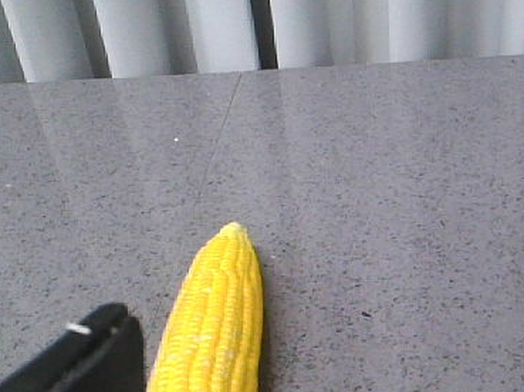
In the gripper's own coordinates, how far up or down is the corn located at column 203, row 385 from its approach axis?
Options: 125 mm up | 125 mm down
125 mm down
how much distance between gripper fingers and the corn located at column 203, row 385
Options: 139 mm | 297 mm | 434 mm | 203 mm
203 mm
